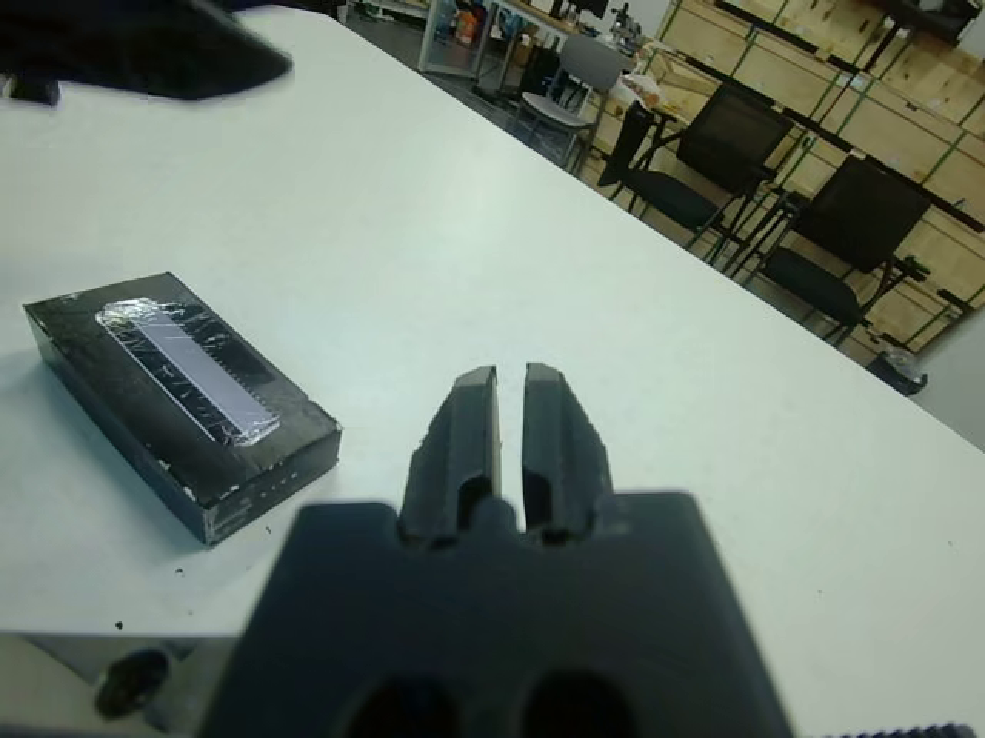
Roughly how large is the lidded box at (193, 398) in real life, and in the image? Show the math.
True size ≈ 11.9 cm
Opposite edges: (94, 289), (285, 500)
Apparent size = √((285 - 94)² + (500 - 289)²) = 285 px
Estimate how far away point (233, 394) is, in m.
0.18
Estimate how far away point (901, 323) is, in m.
2.23
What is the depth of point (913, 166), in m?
2.06
